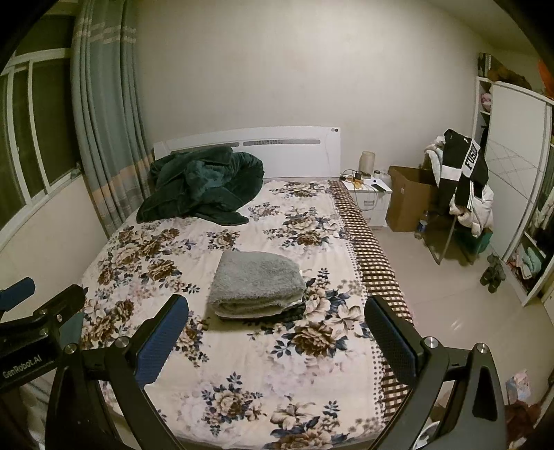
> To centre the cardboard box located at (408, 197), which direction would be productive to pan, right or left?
right
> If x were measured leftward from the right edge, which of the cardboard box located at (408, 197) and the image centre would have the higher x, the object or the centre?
the centre
